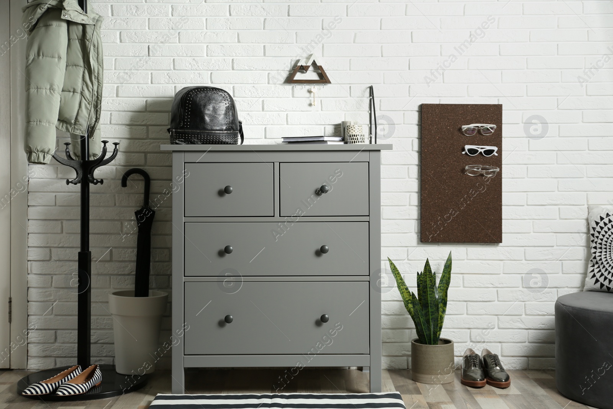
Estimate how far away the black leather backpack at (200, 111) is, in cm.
215.2
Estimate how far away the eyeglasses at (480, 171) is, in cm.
254.9
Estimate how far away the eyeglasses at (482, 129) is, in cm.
254.3
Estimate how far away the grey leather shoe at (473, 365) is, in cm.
228.7
